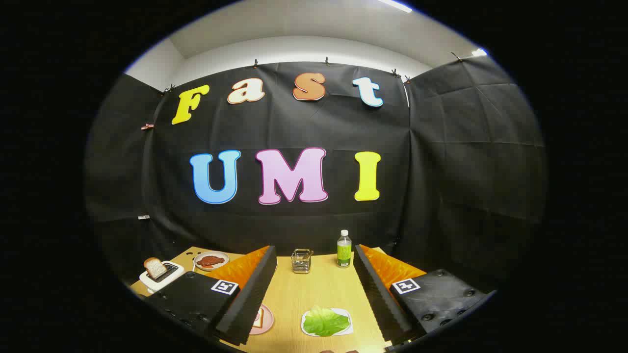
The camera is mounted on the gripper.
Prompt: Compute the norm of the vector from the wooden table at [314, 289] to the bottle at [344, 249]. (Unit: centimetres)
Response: 22.7 cm.

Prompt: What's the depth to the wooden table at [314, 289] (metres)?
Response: 0.482 m.

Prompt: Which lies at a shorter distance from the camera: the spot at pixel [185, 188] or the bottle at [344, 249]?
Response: The bottle at [344, 249].

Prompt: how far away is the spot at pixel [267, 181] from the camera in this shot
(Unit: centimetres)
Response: 79.4 cm.

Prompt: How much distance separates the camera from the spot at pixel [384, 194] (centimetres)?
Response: 90.2 cm.

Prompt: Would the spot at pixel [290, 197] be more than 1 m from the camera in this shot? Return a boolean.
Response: False

